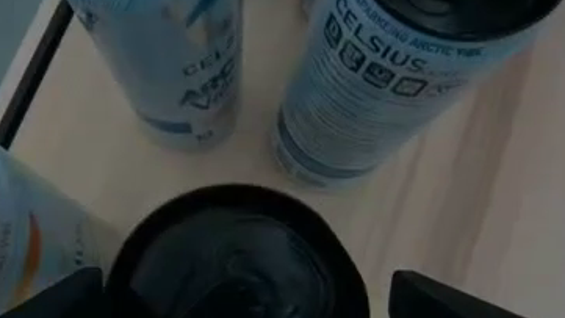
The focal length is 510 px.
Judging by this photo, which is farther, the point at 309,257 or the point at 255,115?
the point at 255,115

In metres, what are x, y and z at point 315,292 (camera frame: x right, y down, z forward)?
(0.007, 0.027, 0.103)

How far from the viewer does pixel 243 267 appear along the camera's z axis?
0.332 ft

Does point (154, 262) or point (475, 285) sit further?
point (475, 285)

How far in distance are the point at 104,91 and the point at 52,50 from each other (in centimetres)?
6.2

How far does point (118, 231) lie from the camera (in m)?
0.25

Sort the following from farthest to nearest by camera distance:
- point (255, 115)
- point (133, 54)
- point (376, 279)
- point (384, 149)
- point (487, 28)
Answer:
1. point (376, 279)
2. point (255, 115)
3. point (384, 149)
4. point (133, 54)
5. point (487, 28)

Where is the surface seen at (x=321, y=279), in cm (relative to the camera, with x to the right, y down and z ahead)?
(0.8, 2.5, 10.4)

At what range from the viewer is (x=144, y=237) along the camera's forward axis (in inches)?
4.16

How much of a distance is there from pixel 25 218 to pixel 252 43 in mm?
198

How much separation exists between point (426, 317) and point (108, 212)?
0.643ft

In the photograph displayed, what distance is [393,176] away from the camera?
326 millimetres

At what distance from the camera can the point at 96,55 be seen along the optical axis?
0.913 feet

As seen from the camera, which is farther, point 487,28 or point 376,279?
point 376,279

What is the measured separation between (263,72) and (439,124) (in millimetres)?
123

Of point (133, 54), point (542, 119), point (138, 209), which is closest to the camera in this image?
point (133, 54)

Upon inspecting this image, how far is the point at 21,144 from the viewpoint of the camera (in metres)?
0.26

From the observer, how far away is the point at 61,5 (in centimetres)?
31.3

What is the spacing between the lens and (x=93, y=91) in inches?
10.70

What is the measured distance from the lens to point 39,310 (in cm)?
7.3

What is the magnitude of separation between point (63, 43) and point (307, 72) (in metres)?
0.17

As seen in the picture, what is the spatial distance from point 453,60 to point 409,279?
5.6 centimetres

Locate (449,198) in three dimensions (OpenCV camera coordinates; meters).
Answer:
(0.101, 0.025, 0.326)
